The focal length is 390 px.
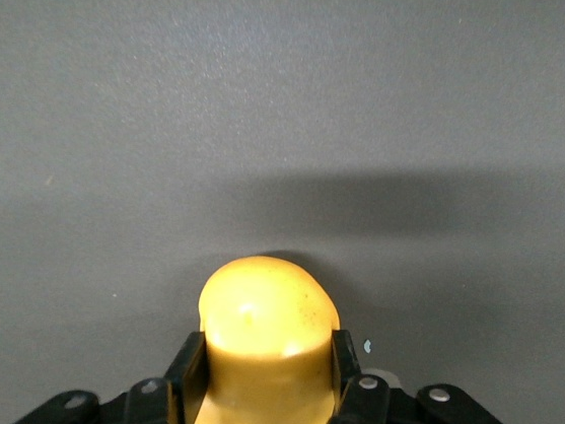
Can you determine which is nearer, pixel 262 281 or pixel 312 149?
pixel 262 281

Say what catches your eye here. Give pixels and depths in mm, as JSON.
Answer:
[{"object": "potato", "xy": [264, 316], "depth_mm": 144}]

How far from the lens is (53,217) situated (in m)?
0.187

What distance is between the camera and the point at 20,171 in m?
0.185

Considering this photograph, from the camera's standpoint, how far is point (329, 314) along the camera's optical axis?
0.156 meters

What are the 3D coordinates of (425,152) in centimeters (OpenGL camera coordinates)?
(6.3, 2.6, -17.1)

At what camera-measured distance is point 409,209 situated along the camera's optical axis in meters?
0.175

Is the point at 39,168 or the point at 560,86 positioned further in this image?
the point at 39,168

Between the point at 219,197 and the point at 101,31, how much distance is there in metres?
0.086

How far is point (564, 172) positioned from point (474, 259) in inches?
2.11

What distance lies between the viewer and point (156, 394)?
0.112m

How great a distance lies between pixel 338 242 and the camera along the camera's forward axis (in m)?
0.180

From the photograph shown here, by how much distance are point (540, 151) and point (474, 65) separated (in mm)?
48

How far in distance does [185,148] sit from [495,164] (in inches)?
5.41

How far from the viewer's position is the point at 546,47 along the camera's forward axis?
16.0cm

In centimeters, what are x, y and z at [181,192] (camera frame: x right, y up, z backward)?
(-4.6, 0.9, -18.1)

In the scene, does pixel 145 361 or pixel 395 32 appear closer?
pixel 395 32

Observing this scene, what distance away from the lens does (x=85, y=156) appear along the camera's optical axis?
18.1 centimetres
